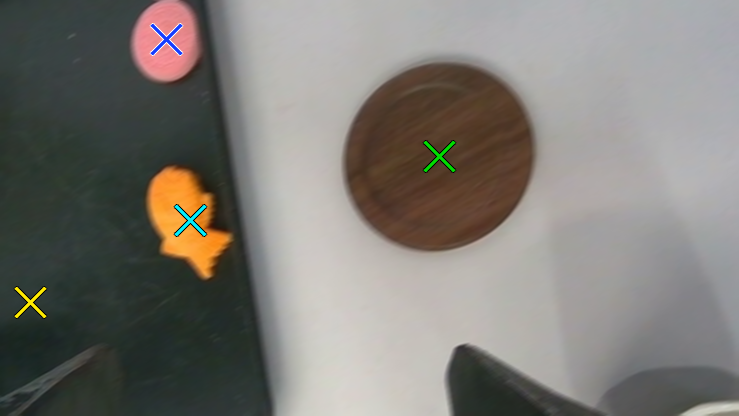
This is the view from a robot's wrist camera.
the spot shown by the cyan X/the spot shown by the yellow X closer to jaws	The spot shown by the cyan X
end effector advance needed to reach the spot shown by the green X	6 inches
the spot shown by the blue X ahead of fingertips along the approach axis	9 inches
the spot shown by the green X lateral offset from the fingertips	3 inches right
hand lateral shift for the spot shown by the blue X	3 inches left
